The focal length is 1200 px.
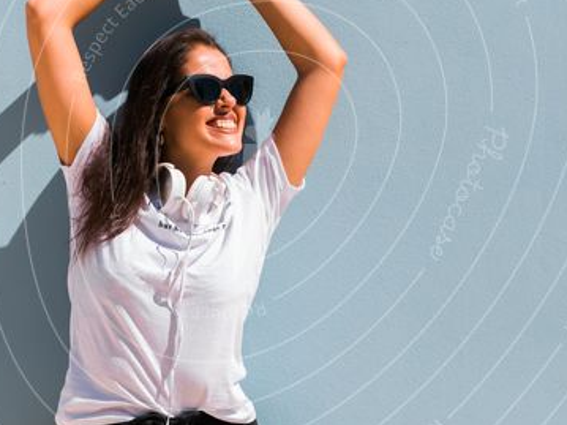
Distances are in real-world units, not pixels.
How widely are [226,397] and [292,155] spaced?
499mm

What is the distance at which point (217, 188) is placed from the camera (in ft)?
7.85

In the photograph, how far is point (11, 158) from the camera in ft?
8.57

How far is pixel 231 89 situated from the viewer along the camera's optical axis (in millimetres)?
2368

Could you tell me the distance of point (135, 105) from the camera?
2436mm

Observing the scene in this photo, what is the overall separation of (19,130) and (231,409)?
78 centimetres

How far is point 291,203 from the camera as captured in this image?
2716 mm

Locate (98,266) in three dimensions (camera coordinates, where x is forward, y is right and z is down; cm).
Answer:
(231, -36, 10)

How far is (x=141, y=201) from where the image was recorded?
2.35 meters

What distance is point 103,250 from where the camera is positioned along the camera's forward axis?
7.61ft

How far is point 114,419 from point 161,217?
0.40 meters

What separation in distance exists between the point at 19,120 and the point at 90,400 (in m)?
0.66

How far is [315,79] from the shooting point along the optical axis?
245 centimetres

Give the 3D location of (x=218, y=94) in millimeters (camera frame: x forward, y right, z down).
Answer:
(2350, -127, -232)

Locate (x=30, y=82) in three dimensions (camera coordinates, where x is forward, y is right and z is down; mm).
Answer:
(2600, -550, -282)

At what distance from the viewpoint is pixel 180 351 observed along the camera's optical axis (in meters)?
2.33
